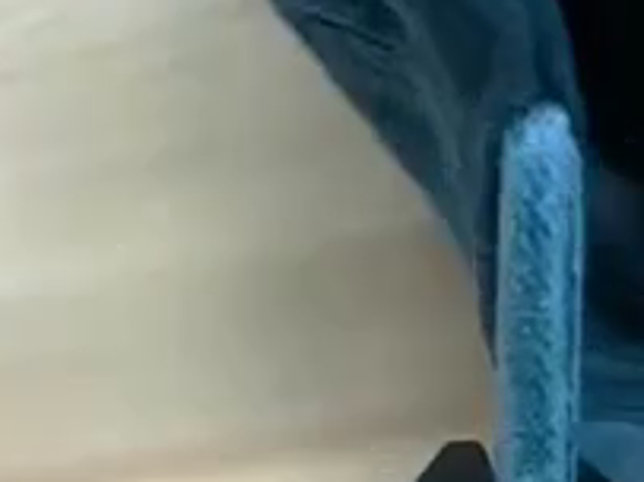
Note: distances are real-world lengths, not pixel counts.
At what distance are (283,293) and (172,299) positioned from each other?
0.016 meters

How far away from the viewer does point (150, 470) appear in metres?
0.159

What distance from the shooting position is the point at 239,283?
0.152m

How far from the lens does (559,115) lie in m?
0.077

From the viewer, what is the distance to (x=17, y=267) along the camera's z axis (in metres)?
0.150

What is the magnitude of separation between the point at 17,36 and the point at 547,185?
90 mm

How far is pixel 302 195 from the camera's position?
14.9 centimetres

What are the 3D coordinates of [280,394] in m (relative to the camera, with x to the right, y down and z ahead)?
(-0.006, 0.024, 0.157)

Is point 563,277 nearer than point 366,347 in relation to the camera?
Yes

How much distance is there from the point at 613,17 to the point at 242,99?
5.1cm

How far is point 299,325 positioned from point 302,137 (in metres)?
0.028

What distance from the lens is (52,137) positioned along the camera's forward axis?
14.5 cm

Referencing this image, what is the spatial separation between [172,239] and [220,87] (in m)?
0.023

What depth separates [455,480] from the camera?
0.306 ft

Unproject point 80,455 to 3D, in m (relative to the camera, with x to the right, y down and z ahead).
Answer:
(-0.036, 0.033, 0.158)

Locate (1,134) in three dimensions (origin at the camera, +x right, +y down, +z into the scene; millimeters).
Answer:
(-43, -14, 145)

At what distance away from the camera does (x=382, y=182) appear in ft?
0.488

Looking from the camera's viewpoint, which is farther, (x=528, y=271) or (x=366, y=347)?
(x=366, y=347)

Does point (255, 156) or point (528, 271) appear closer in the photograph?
point (528, 271)

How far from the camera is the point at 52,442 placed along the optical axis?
157mm

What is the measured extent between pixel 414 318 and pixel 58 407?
0.178 feet
